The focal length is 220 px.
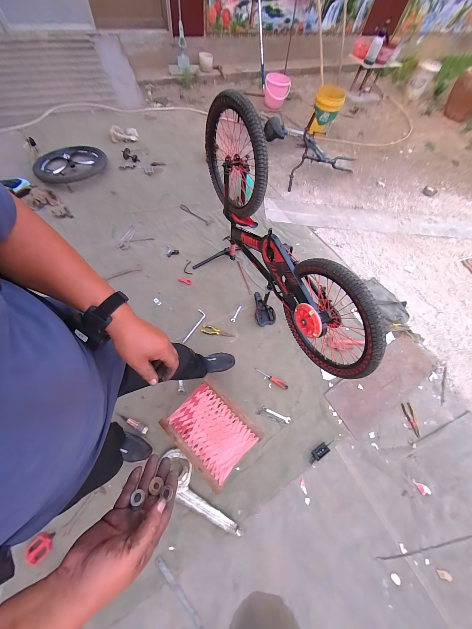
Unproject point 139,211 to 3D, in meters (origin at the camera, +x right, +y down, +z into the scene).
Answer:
(-0.743, -0.795, 1.724)

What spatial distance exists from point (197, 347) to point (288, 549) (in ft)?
3.16

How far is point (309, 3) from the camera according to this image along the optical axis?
166.3 centimetres

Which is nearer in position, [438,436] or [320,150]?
[438,436]

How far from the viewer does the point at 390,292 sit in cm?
155.5

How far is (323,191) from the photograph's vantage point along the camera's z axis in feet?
6.24

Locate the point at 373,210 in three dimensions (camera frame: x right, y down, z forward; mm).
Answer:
(1139, -863, 1855)

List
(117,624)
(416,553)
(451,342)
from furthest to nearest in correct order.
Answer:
(451,342), (416,553), (117,624)

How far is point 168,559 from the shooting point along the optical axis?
2.944ft

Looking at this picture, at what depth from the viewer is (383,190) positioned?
1.94 m

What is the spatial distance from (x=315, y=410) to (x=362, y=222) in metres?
1.50

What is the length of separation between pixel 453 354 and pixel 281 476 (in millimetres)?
1295

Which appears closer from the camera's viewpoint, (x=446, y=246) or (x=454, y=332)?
(x=454, y=332)

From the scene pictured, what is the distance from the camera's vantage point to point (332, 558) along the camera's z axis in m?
0.93

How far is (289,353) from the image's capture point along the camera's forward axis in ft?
4.29

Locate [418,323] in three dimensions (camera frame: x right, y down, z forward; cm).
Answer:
(118.3, 6.2, 145.9)

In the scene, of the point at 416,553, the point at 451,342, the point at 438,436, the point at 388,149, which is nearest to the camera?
the point at 416,553

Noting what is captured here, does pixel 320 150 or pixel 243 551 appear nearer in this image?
pixel 243 551

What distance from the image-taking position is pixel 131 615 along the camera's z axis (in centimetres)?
82.4

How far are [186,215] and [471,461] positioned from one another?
7.453 ft

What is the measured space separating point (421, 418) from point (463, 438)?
0.22 meters

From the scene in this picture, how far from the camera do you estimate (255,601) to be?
0.84 m

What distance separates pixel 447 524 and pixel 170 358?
1539 millimetres
